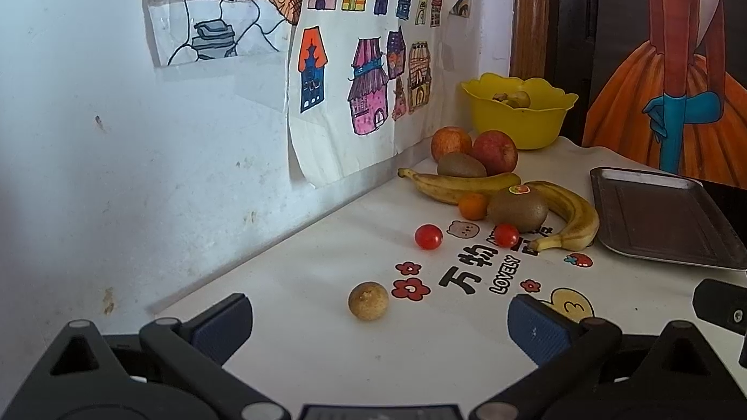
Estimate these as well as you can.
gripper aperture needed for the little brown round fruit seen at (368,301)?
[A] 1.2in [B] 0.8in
[A] 1.2in
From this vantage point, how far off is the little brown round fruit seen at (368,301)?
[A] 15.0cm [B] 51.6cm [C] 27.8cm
[C] 27.8cm
